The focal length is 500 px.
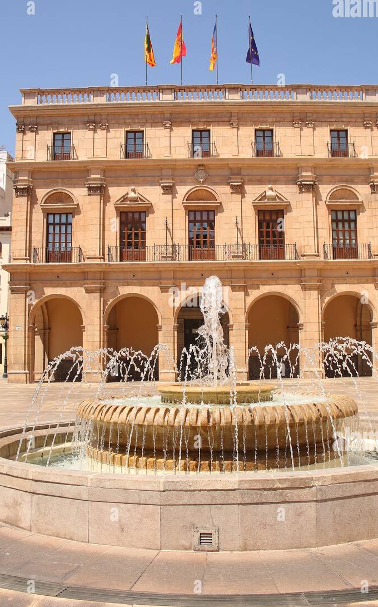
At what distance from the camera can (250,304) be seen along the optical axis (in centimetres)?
2534

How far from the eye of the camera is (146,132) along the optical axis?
87.0ft

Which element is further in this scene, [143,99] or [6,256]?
[6,256]

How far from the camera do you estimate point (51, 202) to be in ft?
86.4

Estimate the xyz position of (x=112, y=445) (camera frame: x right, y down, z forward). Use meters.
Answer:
(-0.95, 1.76, 6.15)

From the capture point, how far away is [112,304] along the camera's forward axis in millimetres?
25520

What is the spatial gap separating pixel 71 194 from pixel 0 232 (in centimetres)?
2371

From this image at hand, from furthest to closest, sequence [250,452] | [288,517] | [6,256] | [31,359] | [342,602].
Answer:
[6,256] > [31,359] > [250,452] > [288,517] > [342,602]

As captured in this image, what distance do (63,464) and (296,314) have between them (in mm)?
22690

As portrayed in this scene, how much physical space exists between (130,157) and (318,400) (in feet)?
72.7

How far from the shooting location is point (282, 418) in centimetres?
549

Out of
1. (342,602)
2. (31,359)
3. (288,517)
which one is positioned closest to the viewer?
(342,602)

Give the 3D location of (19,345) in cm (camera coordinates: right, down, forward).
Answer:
(-853, 214, 2529)

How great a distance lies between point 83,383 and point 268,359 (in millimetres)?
10482

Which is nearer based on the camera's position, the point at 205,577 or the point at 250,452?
the point at 205,577

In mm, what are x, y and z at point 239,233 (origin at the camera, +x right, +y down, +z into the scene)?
(2618, -3588, 25795)

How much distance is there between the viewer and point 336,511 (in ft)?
14.1

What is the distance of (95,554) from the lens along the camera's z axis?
4.17 meters

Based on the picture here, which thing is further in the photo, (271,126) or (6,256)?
(6,256)

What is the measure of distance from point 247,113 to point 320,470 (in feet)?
81.4

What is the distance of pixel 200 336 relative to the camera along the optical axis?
1082 inches

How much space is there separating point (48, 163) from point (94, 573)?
24.9 meters

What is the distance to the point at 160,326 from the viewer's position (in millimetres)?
25130
